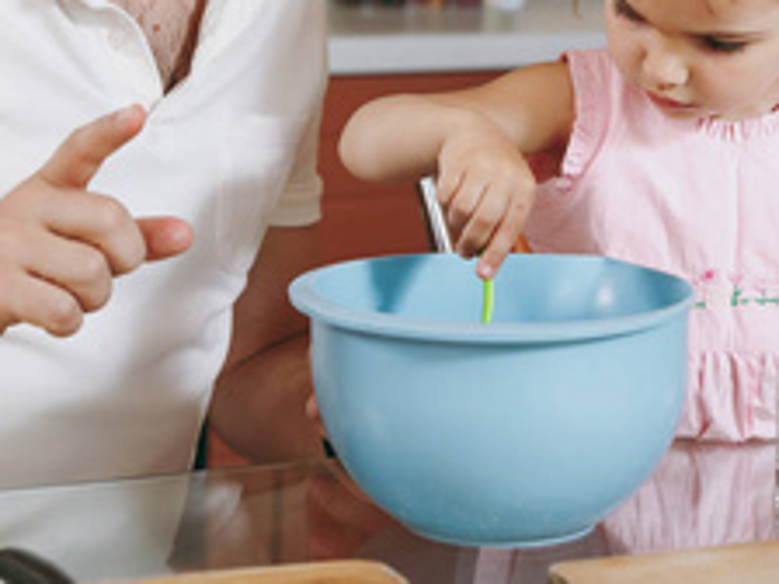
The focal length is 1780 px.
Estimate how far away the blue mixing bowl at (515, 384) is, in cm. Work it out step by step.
Edges: (314, 394), (686, 394)
Physical size ≈ 18.0 cm
Apparent size = 686 - 314 = 372 px
Distance = focal length · physical size / apparent size = 1780 · 18.0 / 372 = 86.1 cm
